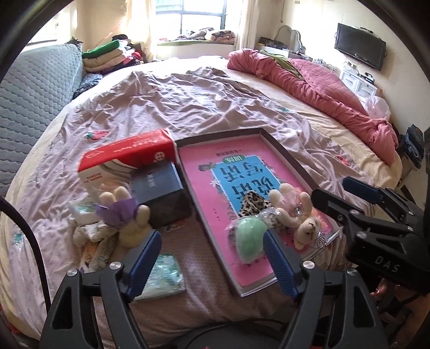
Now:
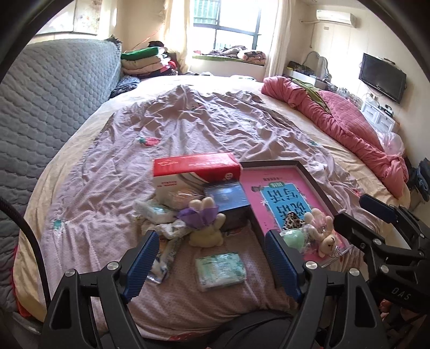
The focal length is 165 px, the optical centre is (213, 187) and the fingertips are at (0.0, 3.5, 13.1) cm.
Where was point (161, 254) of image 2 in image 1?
[91, 259]
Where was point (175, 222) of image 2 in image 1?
[100, 221]
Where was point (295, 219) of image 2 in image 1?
[256, 200]
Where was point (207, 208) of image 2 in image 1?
[119, 201]
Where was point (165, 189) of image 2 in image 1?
[91, 184]
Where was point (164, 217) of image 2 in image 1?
[89, 217]
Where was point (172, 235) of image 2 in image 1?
[93, 238]
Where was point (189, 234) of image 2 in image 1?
[117, 233]
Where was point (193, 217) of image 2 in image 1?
[106, 214]
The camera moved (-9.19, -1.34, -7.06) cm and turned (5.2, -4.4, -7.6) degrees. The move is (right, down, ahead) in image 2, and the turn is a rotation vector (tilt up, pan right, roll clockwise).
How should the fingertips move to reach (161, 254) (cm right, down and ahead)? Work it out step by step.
Same point in image 1: (91, 259)
Lens distortion: too large to triangulate
Depth by eye ~ 25.1 cm
Right of the camera ~ -8.7 cm
Down from the camera ~ 11.2 cm
From the fingertips = (right, down, depth) - fingertips = (-8.7, 11.2, 25.1) - (0.0, 3.5, 13.1) = (-8.7, 7.7, 12.0) cm
Between the fingers? no
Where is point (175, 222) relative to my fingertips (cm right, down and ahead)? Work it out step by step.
Same point in image 1: (100, 221)
Lens distortion: too large to triangulate
Depth by eye ~ 27.9 cm
Right of the camera ~ -6.5 cm
Down from the camera ~ 6.1 cm
From the fingertips = (right, down, depth) - fingertips = (-6.5, 6.1, 27.9) - (0.0, 3.5, 13.1) = (-6.5, 2.6, 14.8) cm
Between the fingers? no
